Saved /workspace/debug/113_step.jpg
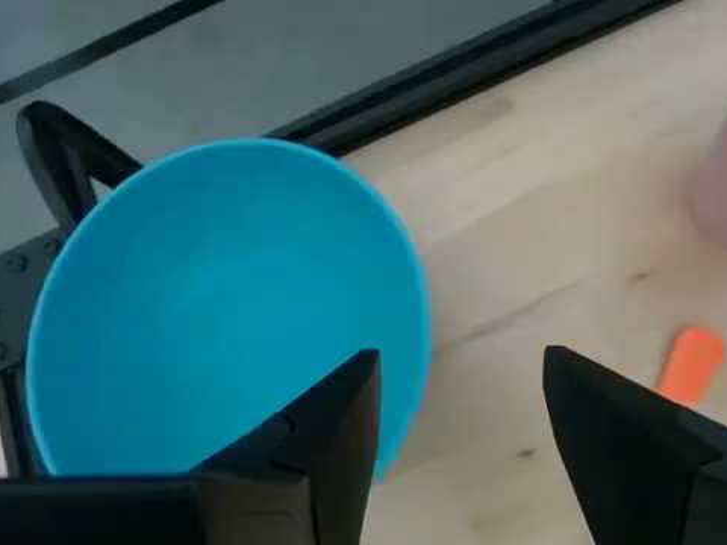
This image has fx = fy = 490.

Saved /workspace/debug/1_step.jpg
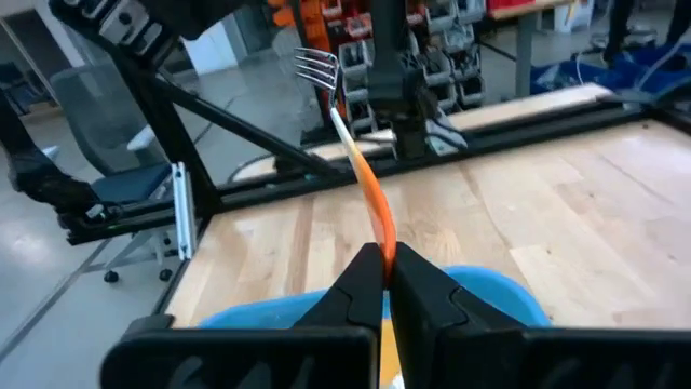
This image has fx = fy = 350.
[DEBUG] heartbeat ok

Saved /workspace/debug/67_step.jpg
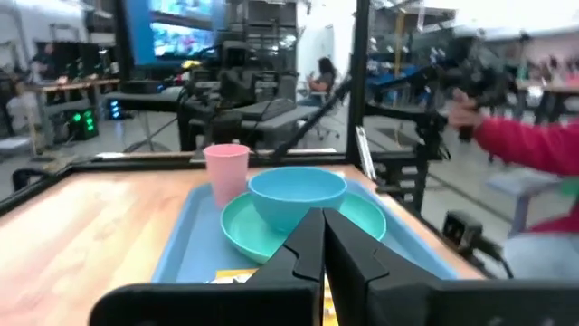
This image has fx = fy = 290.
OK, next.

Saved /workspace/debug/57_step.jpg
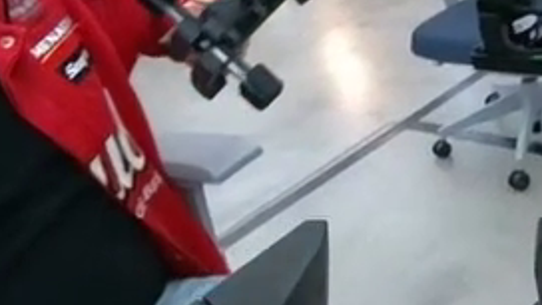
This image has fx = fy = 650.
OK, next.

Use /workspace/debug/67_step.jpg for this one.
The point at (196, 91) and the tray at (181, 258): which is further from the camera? the point at (196, 91)
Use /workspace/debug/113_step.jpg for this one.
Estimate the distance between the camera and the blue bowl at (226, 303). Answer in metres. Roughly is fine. roughly 0.25m
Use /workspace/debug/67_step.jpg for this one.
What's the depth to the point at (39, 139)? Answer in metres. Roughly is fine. roughly 3.98m
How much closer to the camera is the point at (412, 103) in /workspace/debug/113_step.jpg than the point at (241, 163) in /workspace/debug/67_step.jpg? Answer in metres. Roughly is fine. 0.26m
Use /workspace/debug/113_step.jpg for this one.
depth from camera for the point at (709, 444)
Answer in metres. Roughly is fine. roughly 0.06m
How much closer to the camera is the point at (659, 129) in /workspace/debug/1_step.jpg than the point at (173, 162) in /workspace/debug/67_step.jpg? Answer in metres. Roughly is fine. 0.27m
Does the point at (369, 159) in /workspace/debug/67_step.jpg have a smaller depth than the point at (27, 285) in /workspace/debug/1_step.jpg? yes
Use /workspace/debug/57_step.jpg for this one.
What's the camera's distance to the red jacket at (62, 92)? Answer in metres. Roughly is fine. roughly 0.66m
